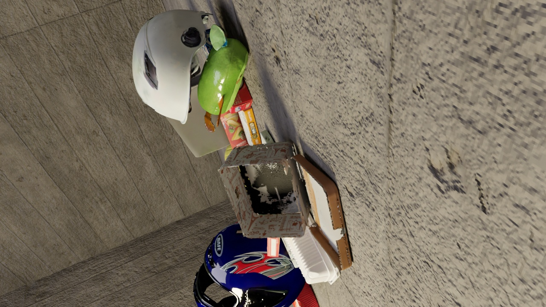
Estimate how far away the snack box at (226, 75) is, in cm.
95.6
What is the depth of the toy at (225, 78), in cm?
83.7
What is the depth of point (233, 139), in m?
1.113
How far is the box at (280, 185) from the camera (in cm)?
70.6
